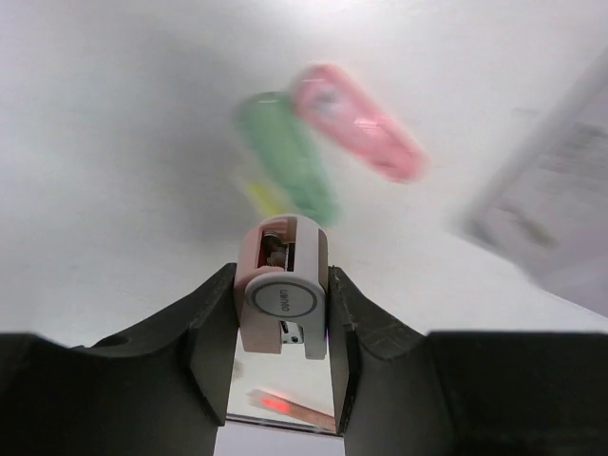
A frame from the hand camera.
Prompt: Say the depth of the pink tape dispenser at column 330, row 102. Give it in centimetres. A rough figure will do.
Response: around 19 centimetres

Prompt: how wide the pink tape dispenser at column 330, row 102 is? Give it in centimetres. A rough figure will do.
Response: around 3 centimetres

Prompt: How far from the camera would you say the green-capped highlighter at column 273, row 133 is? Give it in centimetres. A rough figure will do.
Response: around 19 centimetres

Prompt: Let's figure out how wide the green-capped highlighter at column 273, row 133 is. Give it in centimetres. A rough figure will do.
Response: around 3 centimetres

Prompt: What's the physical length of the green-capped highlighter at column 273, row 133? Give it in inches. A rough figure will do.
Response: around 3 inches

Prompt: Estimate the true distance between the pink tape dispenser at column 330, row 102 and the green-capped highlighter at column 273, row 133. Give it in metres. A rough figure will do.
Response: around 0.03 metres

